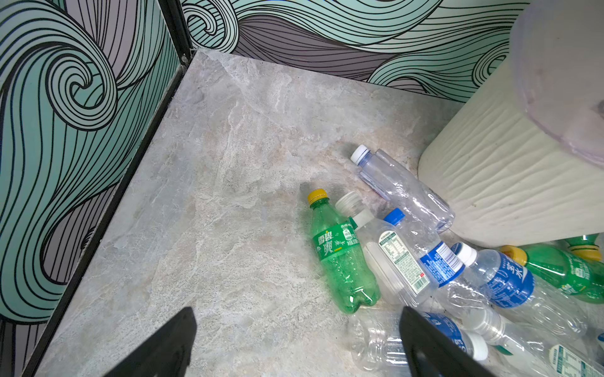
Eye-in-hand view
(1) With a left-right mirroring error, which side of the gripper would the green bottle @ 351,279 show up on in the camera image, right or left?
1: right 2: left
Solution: 2
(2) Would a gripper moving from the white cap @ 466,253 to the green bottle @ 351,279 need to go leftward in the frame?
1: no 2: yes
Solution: 2
